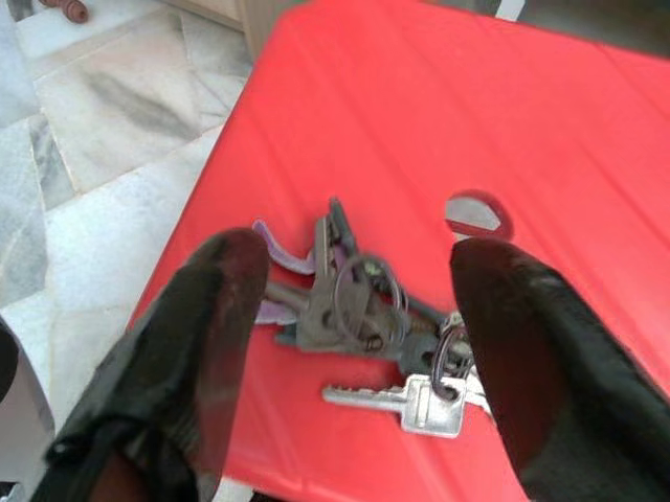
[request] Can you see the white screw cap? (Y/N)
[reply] N
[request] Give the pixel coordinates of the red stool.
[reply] x=587, y=146
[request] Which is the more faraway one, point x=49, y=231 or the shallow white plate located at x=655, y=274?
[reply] Not in view
